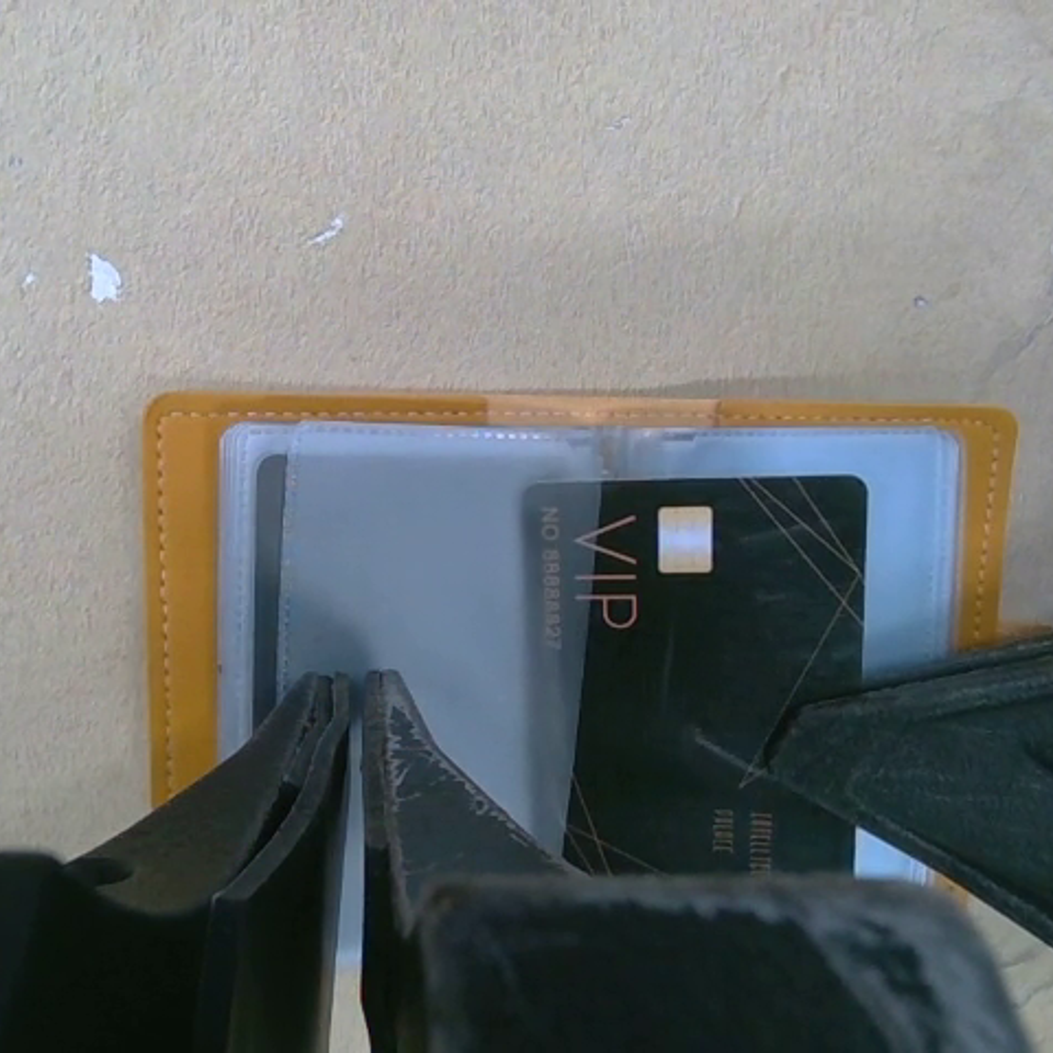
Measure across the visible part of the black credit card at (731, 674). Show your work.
True span ≈ 6.0 cm
Endpoints: (538, 674), (861, 674)
Span in the image = 861 - 538 = 323 px
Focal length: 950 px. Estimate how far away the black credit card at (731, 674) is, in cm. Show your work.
Distance = focal length · true span / span in the image = 950 · 6.0 / 323 = 17.6 cm
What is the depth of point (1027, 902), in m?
0.137
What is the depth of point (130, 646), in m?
0.157
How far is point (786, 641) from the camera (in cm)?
16.9
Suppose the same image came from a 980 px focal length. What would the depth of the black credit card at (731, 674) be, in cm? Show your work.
Distance = focal length · true span / span in the image = 980 · 6.0 / 323 = 18.2 cm
